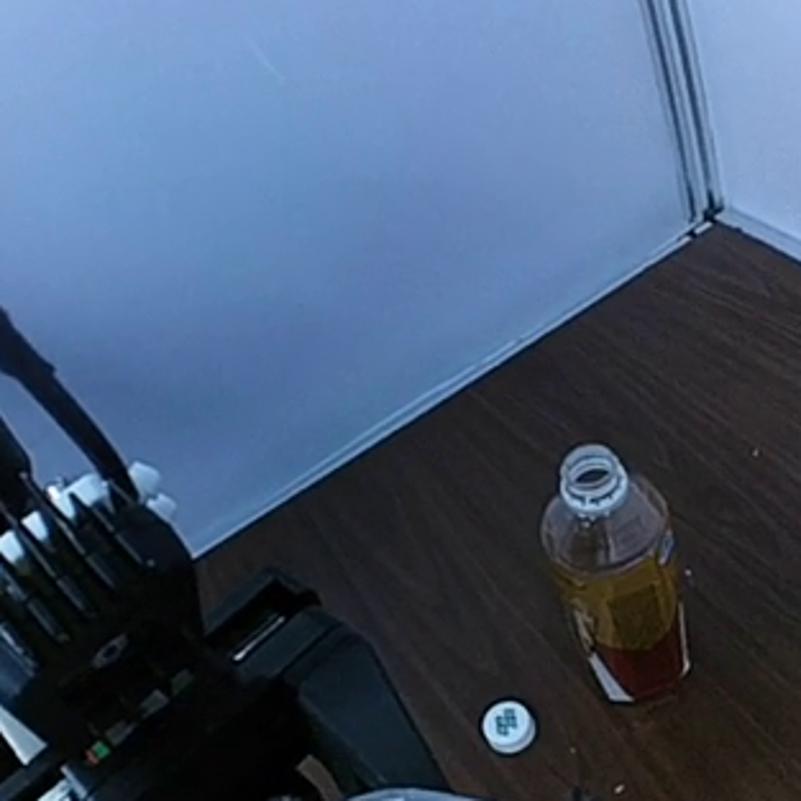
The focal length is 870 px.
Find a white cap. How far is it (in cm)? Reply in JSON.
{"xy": [510, 725], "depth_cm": 49.1}
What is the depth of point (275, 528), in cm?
69.2
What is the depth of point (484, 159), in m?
0.715
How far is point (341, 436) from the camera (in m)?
0.767
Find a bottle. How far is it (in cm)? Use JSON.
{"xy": [605, 525], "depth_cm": 39.6}
